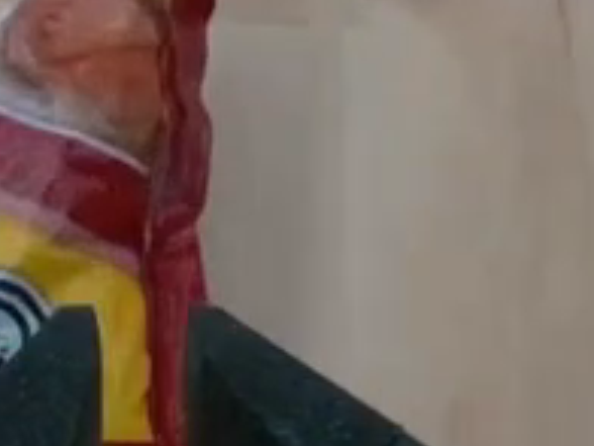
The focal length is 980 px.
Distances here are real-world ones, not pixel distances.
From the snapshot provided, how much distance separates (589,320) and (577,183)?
0.03 meters

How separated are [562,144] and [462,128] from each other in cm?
2.1

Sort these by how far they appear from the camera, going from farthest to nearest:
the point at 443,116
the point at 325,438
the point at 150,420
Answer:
the point at 443,116
the point at 150,420
the point at 325,438

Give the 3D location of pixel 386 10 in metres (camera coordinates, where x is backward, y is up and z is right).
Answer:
(-0.250, 0.052, 0.020)

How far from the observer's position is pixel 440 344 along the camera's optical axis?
207 mm

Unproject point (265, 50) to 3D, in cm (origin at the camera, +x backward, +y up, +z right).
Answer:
(-24.0, 4.2, -0.8)

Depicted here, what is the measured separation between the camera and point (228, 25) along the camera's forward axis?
0.24 metres

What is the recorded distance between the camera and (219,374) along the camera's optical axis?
89 mm

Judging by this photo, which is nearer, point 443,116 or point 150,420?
point 150,420

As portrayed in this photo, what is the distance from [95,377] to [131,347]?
0.08 metres

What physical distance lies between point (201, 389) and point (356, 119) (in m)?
0.15

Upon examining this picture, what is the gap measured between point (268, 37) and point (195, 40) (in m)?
0.04

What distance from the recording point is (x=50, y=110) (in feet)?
0.57

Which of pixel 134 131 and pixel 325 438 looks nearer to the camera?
pixel 325 438

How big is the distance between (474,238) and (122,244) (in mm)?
82

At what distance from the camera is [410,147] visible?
23.0cm

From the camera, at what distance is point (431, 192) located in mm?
225

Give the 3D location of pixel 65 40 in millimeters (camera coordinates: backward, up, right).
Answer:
(-181, 34, -44)

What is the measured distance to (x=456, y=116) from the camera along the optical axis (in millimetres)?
235

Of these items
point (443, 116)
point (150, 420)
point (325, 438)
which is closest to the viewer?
point (325, 438)

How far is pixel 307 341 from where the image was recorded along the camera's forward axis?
0.20 m

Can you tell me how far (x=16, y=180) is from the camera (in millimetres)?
169
